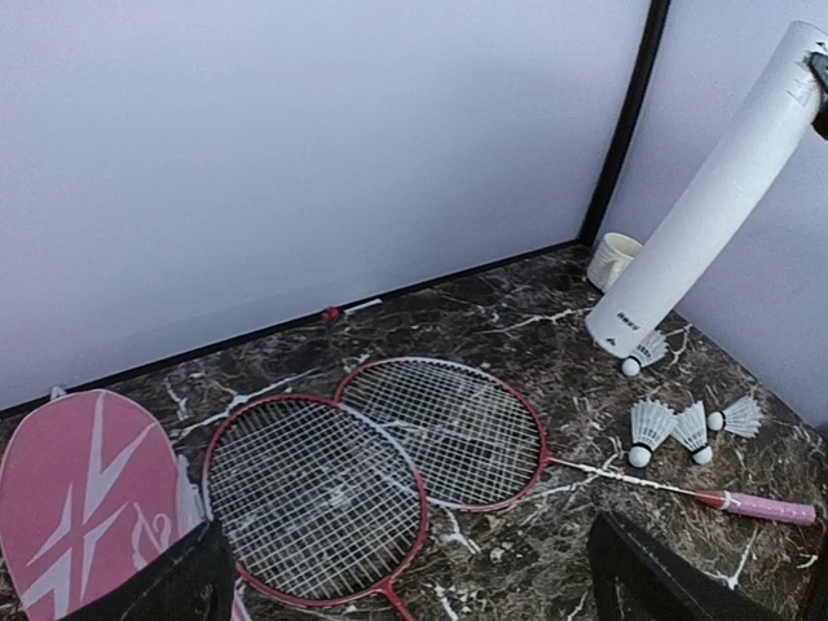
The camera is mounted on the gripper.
Which side would I find the white tube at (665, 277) on relative to my fingers, left or right?
Right.
if the hand moves 400 millimetres straight ahead, does it still fall short of the white tube
Write 1 for yes and 0 for no.
0
